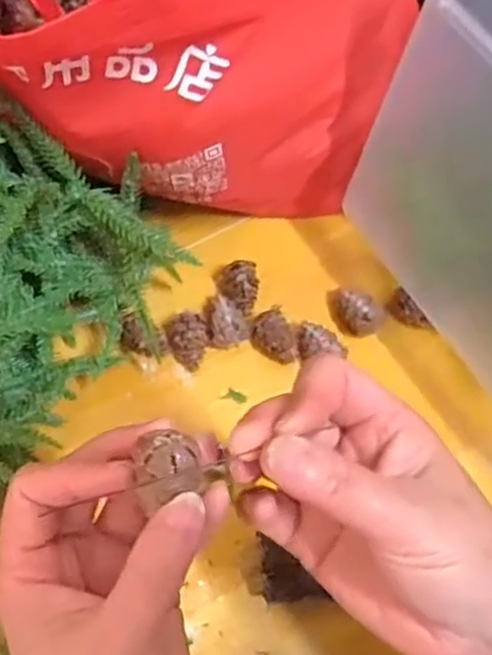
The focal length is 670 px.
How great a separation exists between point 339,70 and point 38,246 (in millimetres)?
191

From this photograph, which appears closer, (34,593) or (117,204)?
(34,593)

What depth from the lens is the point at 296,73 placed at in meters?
0.36

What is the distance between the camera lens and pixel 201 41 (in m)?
0.30

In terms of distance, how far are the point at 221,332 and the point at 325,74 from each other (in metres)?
0.16

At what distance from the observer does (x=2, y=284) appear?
14.43 inches

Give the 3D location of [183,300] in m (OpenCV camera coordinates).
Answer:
(-0.043, -0.018, 0.446)

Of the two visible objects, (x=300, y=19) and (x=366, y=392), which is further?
(x=300, y=19)

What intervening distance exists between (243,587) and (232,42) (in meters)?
0.28

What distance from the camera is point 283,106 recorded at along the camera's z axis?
14.79 inches

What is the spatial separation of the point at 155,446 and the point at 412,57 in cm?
26.2

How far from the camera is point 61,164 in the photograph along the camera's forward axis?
34.8 centimetres

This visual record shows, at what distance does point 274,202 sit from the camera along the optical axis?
451 mm

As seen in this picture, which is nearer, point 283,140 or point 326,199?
point 283,140

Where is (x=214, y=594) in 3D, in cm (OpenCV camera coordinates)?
(-1.9, 15.0, 37.0)

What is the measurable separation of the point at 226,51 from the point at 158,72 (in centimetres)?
3.2

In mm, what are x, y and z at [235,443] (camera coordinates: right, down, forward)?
(-4, 37, 213)

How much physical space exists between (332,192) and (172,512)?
0.30m

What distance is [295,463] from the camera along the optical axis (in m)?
0.21

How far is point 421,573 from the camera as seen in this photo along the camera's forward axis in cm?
21.9

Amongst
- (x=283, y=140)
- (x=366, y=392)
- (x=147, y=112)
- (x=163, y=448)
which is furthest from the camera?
(x=283, y=140)

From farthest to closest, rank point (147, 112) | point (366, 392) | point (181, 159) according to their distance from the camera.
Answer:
point (181, 159) > point (147, 112) > point (366, 392)

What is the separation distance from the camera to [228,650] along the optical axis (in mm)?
358
